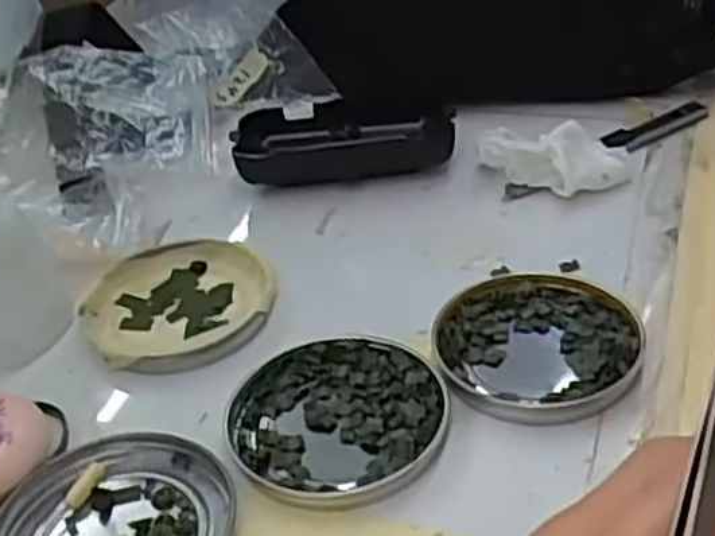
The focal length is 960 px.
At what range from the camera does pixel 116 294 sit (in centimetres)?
42.7

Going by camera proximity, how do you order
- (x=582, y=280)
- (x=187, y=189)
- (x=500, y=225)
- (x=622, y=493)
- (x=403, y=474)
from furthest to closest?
(x=187, y=189) > (x=500, y=225) > (x=582, y=280) > (x=403, y=474) > (x=622, y=493)

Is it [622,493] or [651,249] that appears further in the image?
[651,249]

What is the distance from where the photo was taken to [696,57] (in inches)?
20.72

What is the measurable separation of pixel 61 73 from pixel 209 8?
0.334ft

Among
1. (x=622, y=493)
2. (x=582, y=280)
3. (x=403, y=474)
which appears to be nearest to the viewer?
(x=622, y=493)

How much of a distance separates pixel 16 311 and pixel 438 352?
17.2 cm

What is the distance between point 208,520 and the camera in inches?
12.54

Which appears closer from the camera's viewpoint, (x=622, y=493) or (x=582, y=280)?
(x=622, y=493)

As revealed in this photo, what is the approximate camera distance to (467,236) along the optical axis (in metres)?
0.442

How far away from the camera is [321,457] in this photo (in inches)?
13.35

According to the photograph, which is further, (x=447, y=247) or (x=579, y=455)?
(x=447, y=247)

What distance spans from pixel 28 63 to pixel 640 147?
1.116 feet

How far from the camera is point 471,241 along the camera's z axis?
17.22 inches

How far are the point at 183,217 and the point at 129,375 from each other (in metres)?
0.116

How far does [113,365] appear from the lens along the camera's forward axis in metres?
0.387

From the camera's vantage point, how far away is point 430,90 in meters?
0.565

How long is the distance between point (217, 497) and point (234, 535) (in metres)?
0.016

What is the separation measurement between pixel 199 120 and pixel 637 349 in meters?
0.285

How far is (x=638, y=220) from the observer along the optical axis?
0.439 m

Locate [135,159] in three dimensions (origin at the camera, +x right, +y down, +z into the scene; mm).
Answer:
(-116, -57, 505)

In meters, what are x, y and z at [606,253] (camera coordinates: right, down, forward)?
(0.110, -0.006, 0.418)

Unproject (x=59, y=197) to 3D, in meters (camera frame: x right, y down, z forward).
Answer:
(-0.154, -0.037, 0.500)
